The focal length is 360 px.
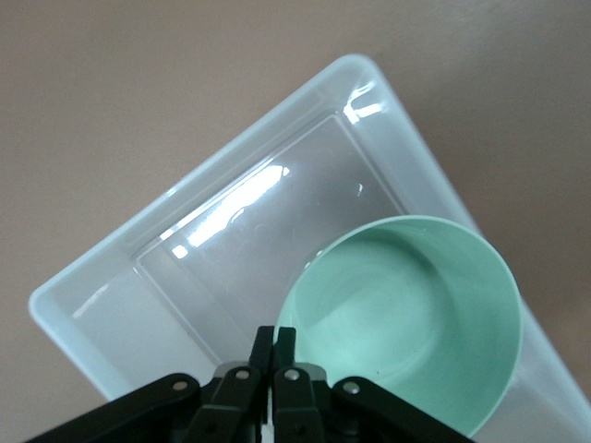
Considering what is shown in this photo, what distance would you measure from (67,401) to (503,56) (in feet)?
1.58

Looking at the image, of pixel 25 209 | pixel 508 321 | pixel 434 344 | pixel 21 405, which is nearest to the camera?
pixel 508 321

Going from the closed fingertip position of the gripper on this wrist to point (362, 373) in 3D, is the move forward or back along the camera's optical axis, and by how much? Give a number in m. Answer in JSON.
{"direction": "forward", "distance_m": 0.047}

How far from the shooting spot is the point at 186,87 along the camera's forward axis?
11.15 inches

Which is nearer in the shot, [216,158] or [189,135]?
[216,158]

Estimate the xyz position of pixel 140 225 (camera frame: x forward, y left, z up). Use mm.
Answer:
(242, 107, 0)

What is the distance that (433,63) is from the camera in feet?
0.91

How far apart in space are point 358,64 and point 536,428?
0.997 feet

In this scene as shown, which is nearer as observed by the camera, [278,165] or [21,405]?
[278,165]

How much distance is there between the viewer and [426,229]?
0.17 meters

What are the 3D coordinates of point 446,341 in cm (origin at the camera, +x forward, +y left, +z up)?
(20.1, -8.3, -6.6)

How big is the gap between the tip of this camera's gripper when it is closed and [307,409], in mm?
73

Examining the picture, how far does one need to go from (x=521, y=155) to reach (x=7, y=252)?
0.44 metres

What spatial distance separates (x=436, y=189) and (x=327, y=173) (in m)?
0.09

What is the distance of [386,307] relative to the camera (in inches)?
8.43

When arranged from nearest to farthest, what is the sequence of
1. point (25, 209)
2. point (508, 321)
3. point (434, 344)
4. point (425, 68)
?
1. point (508, 321)
2. point (434, 344)
3. point (425, 68)
4. point (25, 209)

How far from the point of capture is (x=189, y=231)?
303mm

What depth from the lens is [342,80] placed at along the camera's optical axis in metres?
0.22

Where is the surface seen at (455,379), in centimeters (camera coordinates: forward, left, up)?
(18.5, -8.2, -8.0)

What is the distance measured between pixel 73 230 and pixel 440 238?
0.963 ft

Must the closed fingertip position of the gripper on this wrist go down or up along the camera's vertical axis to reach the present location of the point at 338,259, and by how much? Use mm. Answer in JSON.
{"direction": "up", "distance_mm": 42}

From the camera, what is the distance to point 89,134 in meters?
0.29

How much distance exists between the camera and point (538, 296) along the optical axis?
306 mm

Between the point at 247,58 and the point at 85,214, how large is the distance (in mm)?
188

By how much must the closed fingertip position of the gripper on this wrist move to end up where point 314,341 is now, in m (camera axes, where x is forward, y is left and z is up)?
(0.046, -0.020, -0.006)

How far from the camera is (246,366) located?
122 millimetres
